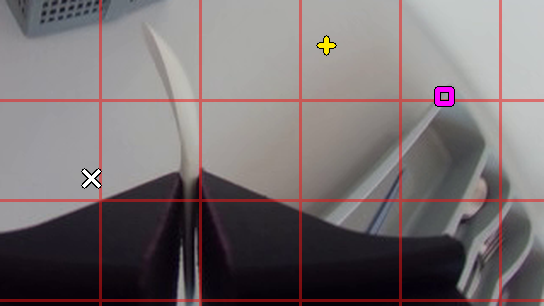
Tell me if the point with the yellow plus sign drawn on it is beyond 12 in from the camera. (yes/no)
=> yes
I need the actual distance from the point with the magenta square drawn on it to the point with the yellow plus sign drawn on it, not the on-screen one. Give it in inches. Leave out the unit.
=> 6
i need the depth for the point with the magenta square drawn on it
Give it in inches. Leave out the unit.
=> 16
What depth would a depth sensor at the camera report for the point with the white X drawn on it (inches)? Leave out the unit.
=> 8
